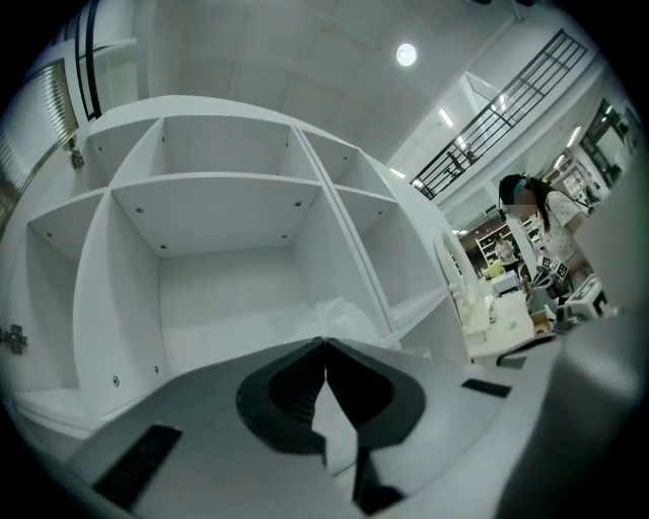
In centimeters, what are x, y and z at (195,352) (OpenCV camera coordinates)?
(-29.4, 21.0, 25.6)

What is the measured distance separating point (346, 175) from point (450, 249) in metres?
1.331

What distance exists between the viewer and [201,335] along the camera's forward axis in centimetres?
28.0

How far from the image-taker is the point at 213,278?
0.350 metres

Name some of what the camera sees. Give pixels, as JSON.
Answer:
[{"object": "pack", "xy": [341, 308]}]

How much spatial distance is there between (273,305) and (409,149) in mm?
6026

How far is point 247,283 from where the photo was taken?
38.7cm

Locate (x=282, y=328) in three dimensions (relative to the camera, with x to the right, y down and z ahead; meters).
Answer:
(-0.109, 0.179, 0.372)

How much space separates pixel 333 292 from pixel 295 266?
0.194 metres

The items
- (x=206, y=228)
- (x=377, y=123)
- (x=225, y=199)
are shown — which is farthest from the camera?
(x=377, y=123)

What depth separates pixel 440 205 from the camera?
3148 millimetres

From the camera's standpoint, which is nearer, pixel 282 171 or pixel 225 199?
pixel 225 199

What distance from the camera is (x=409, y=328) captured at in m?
0.238

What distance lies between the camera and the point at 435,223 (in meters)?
1.453

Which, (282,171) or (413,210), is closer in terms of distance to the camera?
(282,171)

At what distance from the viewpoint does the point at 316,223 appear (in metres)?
0.341

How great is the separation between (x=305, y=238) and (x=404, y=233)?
0.313 m

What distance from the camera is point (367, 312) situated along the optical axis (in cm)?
24.1
